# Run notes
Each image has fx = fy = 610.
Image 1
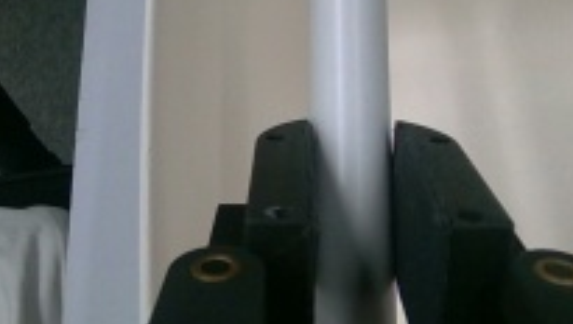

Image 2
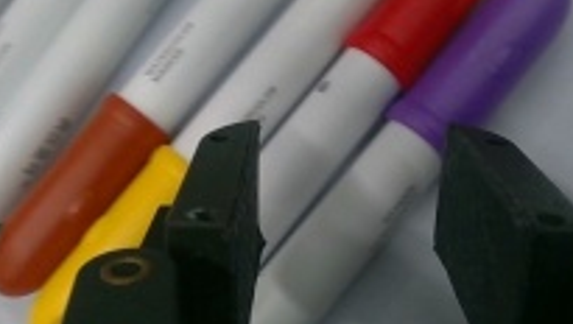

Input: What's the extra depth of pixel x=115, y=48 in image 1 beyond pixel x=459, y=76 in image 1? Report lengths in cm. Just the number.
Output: 4.9
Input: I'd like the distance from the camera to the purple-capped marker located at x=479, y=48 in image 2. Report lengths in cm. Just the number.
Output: 12.4
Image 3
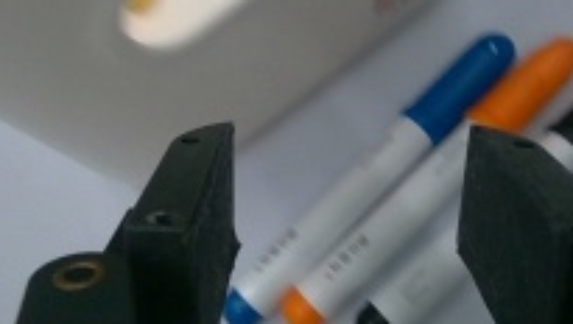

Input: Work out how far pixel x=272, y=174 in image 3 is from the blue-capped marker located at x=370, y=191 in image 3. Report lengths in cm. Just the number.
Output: 4.0
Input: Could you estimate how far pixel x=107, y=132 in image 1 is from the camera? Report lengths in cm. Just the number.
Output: 30.0
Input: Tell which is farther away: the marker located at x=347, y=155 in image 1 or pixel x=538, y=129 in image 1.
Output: pixel x=538, y=129 in image 1
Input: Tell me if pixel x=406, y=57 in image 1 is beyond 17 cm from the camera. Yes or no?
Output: yes
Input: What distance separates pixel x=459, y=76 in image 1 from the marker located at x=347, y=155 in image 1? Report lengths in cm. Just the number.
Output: 18.9
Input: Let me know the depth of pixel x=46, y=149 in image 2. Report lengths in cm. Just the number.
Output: 13.7
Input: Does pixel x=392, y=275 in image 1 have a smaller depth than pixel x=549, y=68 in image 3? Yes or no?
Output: yes
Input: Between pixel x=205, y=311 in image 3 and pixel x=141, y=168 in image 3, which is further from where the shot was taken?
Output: pixel x=141, y=168 in image 3
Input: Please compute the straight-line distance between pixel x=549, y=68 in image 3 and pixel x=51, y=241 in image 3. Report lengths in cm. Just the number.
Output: 19.1
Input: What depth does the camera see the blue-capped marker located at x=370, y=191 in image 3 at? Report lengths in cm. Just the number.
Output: 20.3
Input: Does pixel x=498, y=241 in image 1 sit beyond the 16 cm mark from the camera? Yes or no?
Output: no
